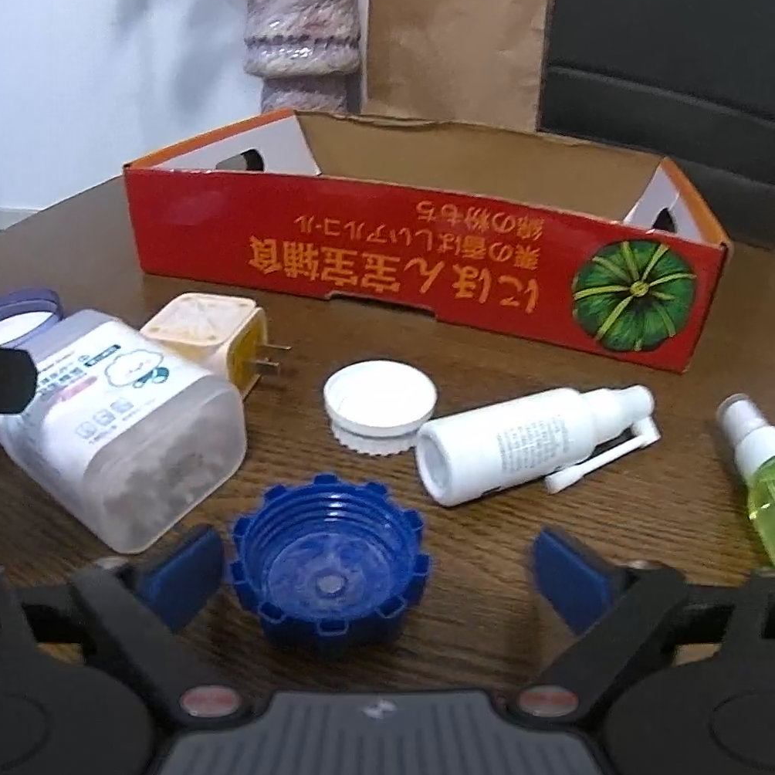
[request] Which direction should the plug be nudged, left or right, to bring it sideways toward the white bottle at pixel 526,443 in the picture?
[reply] Right.
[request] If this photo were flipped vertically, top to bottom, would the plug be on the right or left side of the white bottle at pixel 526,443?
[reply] Left.
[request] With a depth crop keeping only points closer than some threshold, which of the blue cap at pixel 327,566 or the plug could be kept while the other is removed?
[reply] The blue cap.
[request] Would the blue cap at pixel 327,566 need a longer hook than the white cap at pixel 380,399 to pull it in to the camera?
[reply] No.
